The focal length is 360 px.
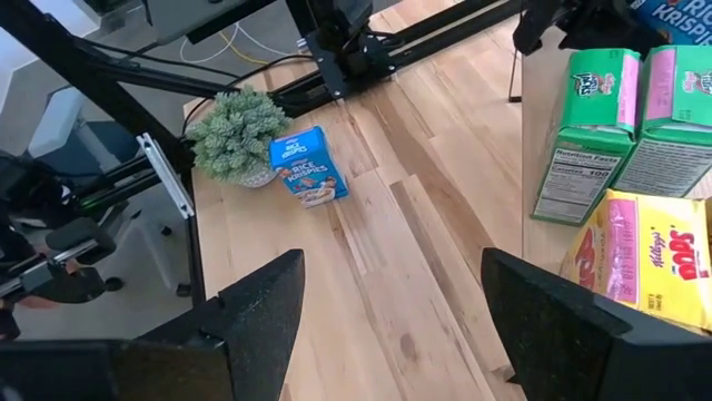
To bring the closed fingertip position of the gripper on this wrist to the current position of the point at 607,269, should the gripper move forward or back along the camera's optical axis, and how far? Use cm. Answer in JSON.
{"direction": "forward", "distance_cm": 6.8}

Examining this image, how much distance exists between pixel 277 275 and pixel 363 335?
0.401 metres

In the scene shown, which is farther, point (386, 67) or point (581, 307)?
point (386, 67)

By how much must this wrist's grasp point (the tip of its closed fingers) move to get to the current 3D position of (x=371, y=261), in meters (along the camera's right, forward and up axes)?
(0.001, 0.392, -0.064)

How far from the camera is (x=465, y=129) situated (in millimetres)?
569

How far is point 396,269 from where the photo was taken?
487 mm

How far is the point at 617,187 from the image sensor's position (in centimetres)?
24.7

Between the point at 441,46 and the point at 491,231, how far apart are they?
1.248ft

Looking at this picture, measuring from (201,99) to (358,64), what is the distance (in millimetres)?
295

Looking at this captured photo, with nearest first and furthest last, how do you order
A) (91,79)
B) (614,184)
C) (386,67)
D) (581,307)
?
1. (581,307)
2. (614,184)
3. (91,79)
4. (386,67)

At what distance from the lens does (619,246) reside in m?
0.177

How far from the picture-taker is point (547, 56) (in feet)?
1.285

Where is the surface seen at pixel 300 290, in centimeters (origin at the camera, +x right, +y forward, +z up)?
(-1.7, 10.1, -2.5)

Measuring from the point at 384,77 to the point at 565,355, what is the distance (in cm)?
63.7

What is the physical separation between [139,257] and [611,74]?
6.719 feet

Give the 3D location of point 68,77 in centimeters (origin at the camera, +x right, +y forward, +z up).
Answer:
(-40.5, 49.0, 17.0)

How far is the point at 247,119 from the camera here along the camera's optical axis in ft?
1.723

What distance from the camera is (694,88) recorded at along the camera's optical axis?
204 millimetres

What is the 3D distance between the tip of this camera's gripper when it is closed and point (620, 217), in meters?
0.142

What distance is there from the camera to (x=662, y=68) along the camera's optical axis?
0.220m

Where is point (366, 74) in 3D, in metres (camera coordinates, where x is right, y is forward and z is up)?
(0.007, 0.653, 0.231)

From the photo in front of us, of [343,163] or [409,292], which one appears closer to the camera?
[409,292]

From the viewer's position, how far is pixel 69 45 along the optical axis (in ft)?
1.531

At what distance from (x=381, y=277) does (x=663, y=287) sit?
0.348m

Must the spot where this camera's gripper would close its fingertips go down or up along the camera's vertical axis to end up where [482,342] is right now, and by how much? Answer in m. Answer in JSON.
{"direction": "down", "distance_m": 0.145}

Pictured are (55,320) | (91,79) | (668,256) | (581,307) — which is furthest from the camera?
(55,320)
